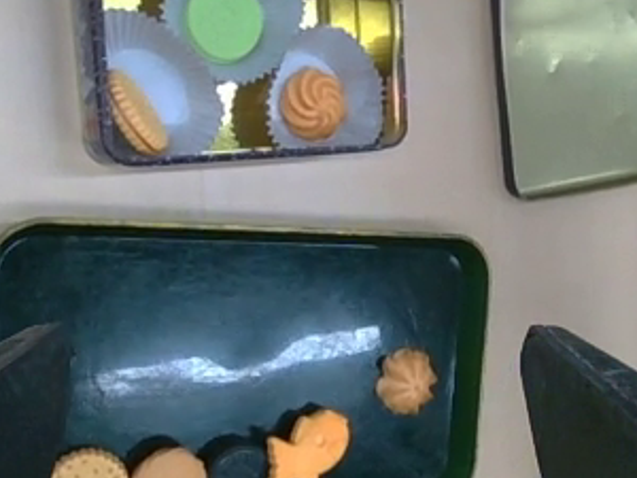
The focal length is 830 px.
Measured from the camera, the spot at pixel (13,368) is 0.126 meters away.
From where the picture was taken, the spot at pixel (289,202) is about 0.501 meters away.
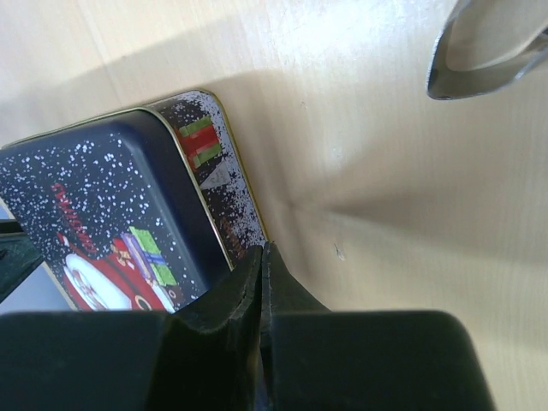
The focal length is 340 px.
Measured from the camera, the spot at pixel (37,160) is 0.173 meters away.
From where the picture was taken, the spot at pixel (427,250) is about 0.137 meters away.
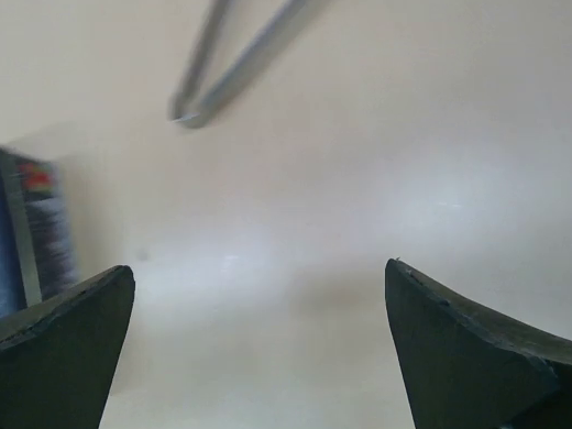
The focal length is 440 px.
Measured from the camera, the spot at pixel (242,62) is 0.290 meters away.
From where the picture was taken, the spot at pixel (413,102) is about 0.273 meters away.
